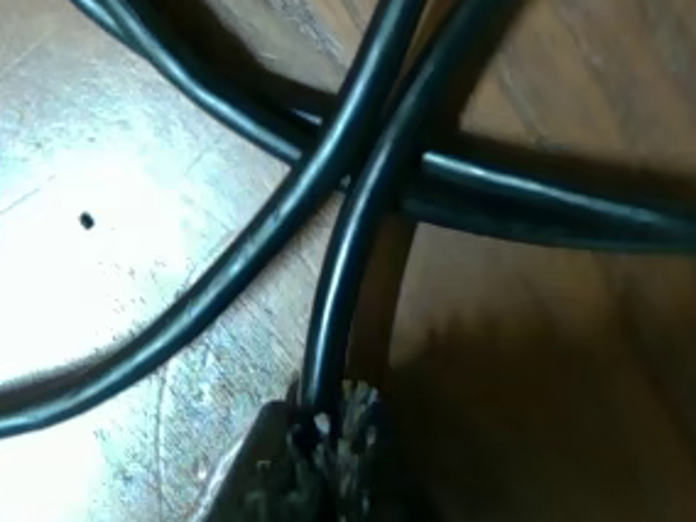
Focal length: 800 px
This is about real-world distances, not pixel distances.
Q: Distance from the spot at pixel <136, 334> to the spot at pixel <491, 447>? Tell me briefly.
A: Best guess: 0.046 m.
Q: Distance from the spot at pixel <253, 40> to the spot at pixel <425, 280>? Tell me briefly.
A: Best guess: 0.035 m.
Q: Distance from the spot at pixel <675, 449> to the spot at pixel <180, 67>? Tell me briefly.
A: Best guess: 0.072 m.
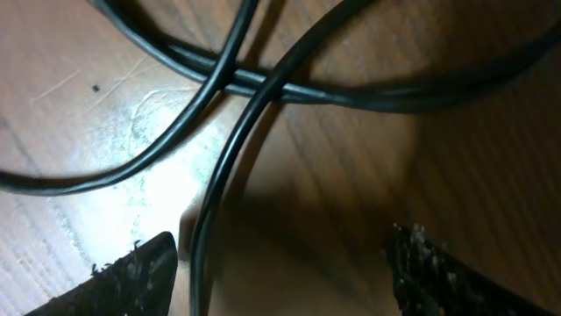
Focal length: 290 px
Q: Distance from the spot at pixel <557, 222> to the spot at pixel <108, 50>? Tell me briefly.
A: Best guess: 0.155 m.
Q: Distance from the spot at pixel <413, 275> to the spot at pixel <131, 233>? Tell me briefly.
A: Best guess: 0.094 m.
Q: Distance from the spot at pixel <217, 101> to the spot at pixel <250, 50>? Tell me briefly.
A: Best guess: 0.019 m.
